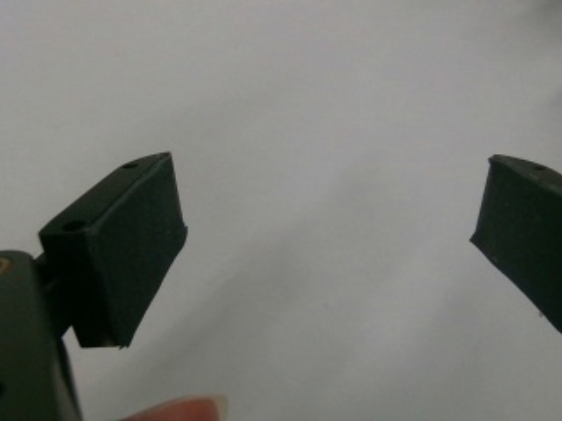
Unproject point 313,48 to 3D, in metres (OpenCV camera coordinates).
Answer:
(0.018, -0.087, 0.202)

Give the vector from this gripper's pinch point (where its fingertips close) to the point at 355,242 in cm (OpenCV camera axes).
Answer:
(1.9, 1.8, 5.1)

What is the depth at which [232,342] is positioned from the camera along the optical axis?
13.8 centimetres

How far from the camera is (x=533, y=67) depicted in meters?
0.21

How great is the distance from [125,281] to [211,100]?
0.406 ft

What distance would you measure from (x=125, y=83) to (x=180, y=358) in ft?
0.42

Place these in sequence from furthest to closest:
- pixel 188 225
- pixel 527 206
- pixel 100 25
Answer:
pixel 100 25 → pixel 188 225 → pixel 527 206

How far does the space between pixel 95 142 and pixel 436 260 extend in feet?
0.51

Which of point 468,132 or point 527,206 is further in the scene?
point 468,132

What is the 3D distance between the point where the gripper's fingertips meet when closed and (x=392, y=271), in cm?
6.4

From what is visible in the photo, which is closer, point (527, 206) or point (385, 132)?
point (527, 206)

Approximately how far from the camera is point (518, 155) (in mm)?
183

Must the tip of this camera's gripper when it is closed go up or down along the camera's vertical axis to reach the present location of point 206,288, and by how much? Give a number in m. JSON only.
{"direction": "down", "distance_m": 0.034}

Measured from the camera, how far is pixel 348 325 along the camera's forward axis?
144mm

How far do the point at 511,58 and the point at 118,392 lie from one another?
254 mm

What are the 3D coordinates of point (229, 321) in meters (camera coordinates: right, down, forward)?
(-0.019, 0.041, 0.141)

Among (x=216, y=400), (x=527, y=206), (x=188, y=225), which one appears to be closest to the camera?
(x=527, y=206)

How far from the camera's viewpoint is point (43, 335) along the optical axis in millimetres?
55

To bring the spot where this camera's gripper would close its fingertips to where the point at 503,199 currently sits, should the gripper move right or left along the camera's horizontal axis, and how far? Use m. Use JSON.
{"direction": "right", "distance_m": 0.042}

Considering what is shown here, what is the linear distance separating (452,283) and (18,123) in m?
0.20

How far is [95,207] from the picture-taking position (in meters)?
0.07

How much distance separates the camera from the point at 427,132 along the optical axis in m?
0.18

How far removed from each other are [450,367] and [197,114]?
0.15 metres

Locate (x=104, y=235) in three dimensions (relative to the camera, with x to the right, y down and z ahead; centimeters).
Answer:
(-3.2, 0.5, 7.1)

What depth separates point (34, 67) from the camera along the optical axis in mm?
184

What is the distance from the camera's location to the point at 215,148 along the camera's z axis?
0.565 ft

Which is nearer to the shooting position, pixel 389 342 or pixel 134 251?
pixel 134 251
